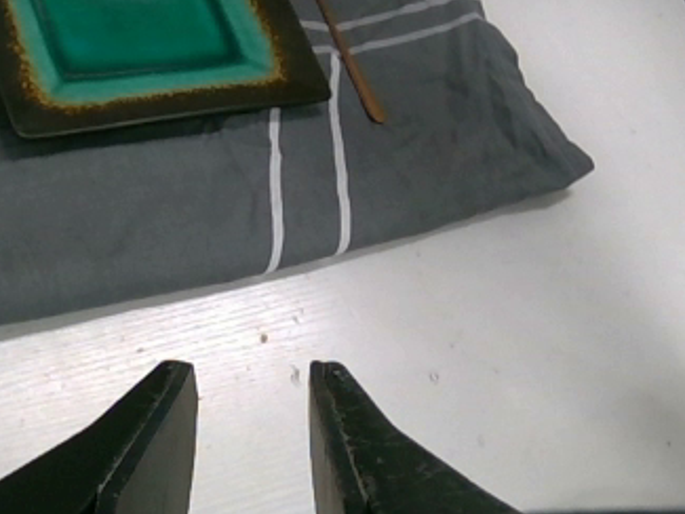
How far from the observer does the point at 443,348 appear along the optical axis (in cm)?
50.5

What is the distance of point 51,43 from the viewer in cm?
46.2

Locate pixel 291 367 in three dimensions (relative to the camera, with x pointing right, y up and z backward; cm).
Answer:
(-2.8, -6.1, -45.2)

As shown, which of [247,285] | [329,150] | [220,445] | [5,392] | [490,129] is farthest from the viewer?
[490,129]

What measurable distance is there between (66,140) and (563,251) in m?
0.345

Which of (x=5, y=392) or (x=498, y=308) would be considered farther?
(x=498, y=308)

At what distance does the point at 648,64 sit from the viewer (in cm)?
75.2

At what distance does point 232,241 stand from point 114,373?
10.0cm

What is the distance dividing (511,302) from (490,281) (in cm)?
2.0

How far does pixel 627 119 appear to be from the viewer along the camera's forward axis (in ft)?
2.300

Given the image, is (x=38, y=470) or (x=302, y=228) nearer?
(x=38, y=470)

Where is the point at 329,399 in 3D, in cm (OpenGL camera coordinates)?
(-0.2, -2.1, -11.9)

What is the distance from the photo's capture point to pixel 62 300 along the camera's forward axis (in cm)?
39.7

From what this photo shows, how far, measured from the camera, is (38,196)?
1.372 feet

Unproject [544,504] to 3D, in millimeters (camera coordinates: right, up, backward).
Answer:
(118, -145, -486)

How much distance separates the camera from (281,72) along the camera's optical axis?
0.527 m

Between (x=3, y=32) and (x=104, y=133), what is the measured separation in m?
0.078

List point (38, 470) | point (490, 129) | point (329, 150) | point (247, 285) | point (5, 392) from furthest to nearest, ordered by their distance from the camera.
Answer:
1. point (490, 129)
2. point (329, 150)
3. point (247, 285)
4. point (5, 392)
5. point (38, 470)

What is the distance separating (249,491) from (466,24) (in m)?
0.385

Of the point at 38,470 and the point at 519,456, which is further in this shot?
the point at 519,456

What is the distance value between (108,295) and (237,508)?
0.410 ft

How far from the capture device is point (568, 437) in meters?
0.517

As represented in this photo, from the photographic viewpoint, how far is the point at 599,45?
2.401ft
